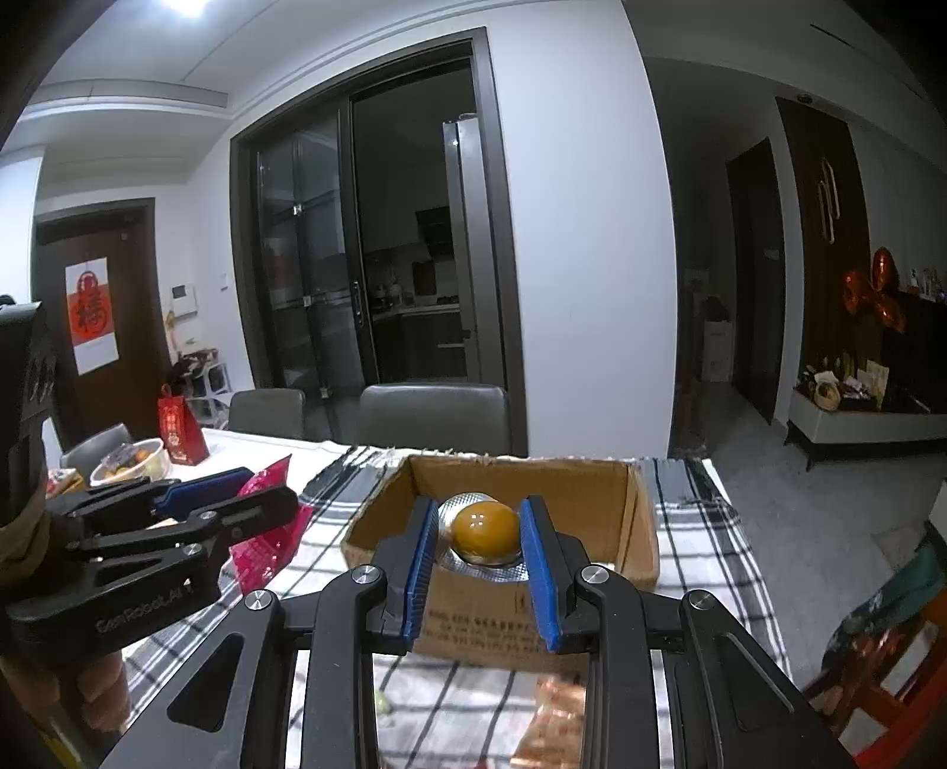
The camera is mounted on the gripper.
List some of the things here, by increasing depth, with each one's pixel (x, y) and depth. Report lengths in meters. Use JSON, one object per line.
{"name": "cardboard box", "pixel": [606, 505], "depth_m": 0.336}
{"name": "red gift bag", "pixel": [181, 435], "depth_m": 0.699}
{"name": "dark gray chair", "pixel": [457, 417], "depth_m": 0.739}
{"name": "dark gray chair", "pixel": [272, 412], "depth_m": 0.878}
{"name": "brown door", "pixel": [753, 181], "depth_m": 1.771}

